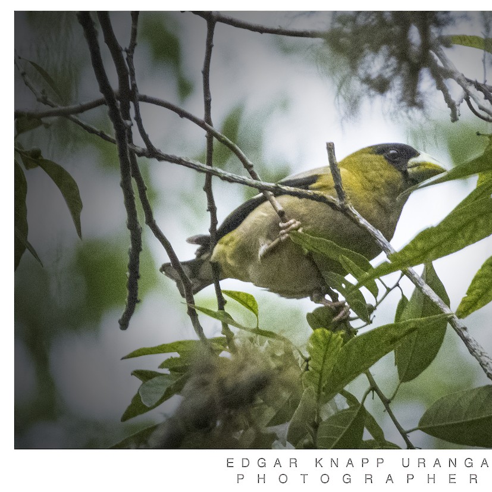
<question>Wider than 200 millimeters? I mean the bird located at x=284, y=257. Reply YES or NO.</question>
<answer>NO</answer>
<question>From end to end, how long is the bird located at x=284, y=257 in millimetres?</question>
<answer>162 millimeters</answer>
<question>which one closer to camera, the blurred leaf located at x=466, y=227 or the bird located at x=284, y=257?</question>
<answer>The blurred leaf</answer>
